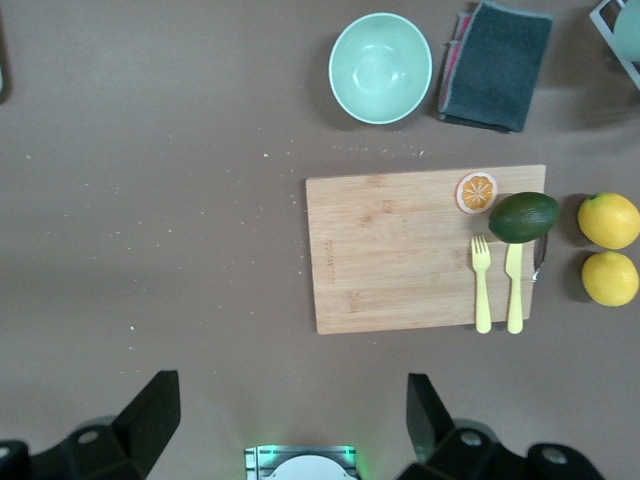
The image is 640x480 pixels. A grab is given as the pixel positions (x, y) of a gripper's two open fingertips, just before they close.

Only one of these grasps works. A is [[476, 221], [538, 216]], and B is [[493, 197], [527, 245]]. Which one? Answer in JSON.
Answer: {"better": "B", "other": "finger_hits_object"}

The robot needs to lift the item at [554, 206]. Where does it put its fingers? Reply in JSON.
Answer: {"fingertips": [[518, 184], [522, 245]]}

